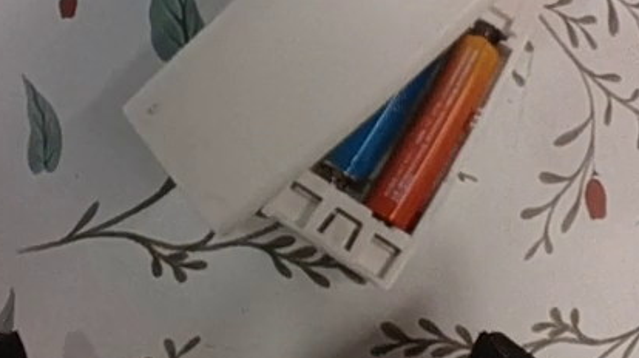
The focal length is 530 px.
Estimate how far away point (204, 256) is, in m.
0.118
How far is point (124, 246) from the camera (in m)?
0.120
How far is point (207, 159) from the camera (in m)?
0.084
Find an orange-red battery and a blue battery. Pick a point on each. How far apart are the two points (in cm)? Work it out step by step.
Orange-red battery: at (420, 162), depth ≈ 9.7 cm
Blue battery: at (358, 156), depth ≈ 9.9 cm
Difference across the image ≈ 1.2 cm
Depth difference = 9.9 − 9.7 = 0.2 cm
Straight-line distance = √(difference across the image² + depth difference²) = √(1.2² + 0.2²) = 1.2 cm
